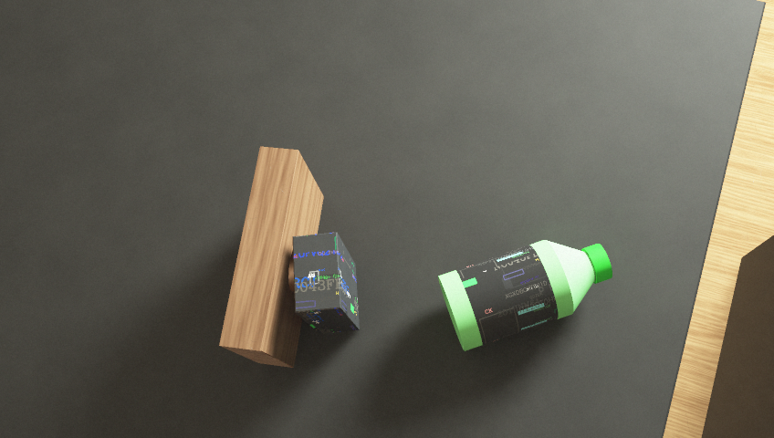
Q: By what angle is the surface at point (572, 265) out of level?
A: 36 degrees
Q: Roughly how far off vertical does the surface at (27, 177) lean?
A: 90 degrees
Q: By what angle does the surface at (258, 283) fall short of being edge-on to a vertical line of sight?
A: 90 degrees
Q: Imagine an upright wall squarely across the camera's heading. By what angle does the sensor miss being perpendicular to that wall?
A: 19 degrees
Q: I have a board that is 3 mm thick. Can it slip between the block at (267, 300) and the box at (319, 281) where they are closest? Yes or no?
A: yes
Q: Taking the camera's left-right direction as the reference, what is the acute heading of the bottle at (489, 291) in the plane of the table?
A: 18 degrees
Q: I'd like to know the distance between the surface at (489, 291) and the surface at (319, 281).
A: 131 mm
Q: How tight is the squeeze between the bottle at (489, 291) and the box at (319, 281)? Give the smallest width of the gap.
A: 71 mm
